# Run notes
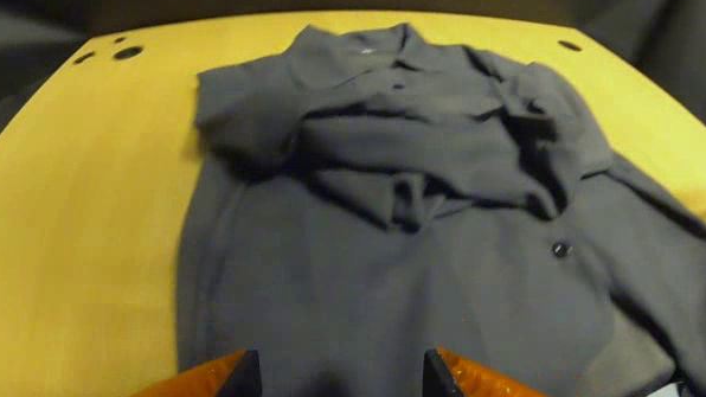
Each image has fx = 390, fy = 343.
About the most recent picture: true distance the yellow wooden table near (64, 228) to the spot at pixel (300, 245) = 0.21 m
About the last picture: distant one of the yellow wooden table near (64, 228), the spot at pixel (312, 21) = the spot at pixel (312, 21)
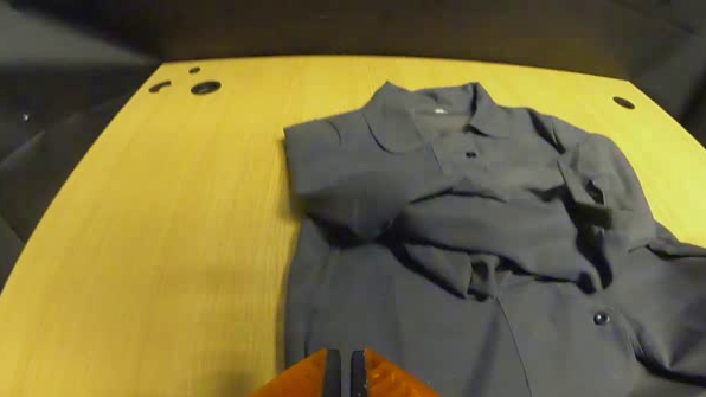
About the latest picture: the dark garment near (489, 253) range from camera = 0.29 m
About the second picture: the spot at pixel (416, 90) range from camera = 0.56 m
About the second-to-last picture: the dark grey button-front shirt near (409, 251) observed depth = 0.25 m
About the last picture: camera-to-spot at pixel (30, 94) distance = 0.52 m
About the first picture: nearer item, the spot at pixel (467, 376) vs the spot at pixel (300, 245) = the spot at pixel (467, 376)
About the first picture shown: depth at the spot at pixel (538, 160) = 0.27 m
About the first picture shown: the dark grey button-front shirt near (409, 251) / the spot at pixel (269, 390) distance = 0.13 m
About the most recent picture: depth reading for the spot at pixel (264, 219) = 0.38 m
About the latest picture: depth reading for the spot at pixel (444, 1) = 0.57 m
